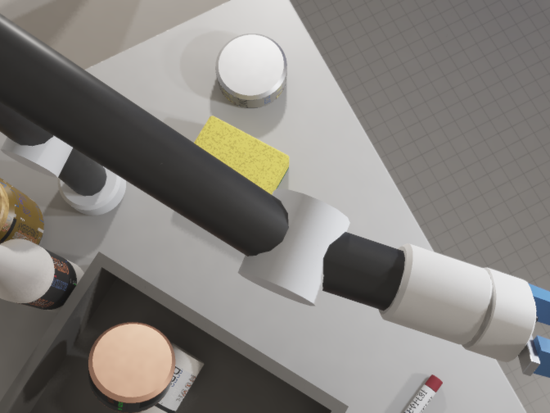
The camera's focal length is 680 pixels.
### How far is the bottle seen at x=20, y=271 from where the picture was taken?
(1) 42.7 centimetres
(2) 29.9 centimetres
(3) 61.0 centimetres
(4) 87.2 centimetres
(3)

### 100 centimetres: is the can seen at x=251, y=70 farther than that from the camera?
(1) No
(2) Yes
(1)

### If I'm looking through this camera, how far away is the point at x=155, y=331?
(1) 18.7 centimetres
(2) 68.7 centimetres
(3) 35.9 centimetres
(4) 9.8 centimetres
(2)

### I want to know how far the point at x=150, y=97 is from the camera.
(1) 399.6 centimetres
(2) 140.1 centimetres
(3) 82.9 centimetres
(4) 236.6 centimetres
(3)

